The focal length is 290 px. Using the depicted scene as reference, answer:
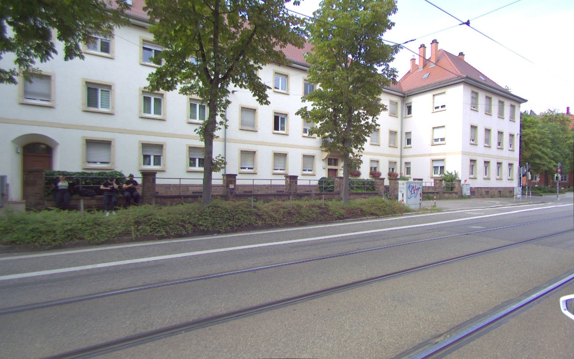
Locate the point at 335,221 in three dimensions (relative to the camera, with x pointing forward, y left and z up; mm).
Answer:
(10913, -1735, -1425)

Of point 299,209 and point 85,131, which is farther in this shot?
point 85,131

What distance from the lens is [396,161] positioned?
1209 inches

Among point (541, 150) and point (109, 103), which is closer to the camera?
point (109, 103)

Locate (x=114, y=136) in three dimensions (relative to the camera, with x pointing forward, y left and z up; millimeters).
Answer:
(16717, 9922, 2455)

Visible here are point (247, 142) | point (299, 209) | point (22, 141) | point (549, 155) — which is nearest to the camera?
point (299, 209)

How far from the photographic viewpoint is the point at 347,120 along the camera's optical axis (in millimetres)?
12927

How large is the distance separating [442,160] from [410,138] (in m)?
4.06

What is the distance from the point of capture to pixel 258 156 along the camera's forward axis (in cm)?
2179

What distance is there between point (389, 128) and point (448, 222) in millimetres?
20623

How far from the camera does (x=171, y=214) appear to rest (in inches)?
335

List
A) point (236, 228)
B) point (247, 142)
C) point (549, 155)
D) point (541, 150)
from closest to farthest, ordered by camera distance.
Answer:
point (236, 228)
point (247, 142)
point (541, 150)
point (549, 155)

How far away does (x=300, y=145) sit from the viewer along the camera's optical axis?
2385 centimetres

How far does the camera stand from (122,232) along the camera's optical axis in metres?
7.57

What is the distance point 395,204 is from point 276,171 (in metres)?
10.2

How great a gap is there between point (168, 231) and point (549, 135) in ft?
224

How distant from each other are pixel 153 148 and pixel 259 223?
11.6 meters

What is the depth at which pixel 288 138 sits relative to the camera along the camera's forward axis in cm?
2318

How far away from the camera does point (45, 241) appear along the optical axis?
21.6ft

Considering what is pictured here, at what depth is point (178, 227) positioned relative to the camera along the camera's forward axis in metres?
8.12

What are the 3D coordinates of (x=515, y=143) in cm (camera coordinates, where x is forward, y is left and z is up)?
(3272, -2521, 409)

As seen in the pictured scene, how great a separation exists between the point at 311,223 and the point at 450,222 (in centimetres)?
513

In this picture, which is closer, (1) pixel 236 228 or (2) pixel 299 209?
(1) pixel 236 228
